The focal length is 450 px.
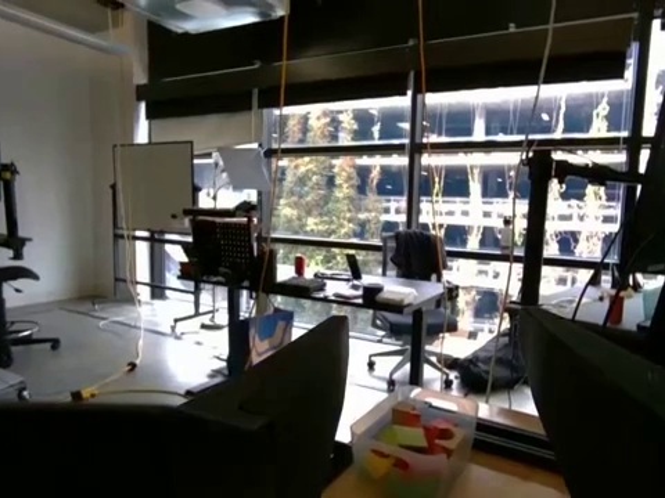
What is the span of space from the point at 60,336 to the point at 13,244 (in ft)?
6.037

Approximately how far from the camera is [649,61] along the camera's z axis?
8.988 ft

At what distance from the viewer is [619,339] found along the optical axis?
0.872 metres

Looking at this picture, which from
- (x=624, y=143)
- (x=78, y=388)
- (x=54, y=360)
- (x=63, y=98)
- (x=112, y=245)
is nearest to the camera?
(x=624, y=143)

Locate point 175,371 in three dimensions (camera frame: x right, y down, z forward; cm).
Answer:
(-115.1, 91.0, 344.3)

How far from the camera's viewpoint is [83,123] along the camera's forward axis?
16.372ft

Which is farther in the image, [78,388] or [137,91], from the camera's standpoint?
[137,91]

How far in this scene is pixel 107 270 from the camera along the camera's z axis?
5.325 metres

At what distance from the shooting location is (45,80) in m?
4.655

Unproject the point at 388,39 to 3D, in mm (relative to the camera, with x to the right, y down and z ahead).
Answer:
(440, -1620, 3434)

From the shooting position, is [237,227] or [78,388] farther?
[78,388]

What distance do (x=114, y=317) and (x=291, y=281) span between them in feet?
9.775

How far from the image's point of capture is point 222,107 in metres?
4.408

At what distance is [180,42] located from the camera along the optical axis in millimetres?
4560

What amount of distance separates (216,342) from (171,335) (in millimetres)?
494

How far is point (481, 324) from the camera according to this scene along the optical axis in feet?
10.789

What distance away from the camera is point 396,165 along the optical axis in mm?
3557

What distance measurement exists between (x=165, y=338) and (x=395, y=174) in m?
2.492

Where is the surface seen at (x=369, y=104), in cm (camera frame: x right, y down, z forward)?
(30.7, -117.6, 363.8)

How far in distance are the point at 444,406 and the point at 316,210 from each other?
3.270m

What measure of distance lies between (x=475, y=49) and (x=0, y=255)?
3355 millimetres

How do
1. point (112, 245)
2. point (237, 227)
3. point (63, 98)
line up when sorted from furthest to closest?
point (112, 245) > point (63, 98) > point (237, 227)
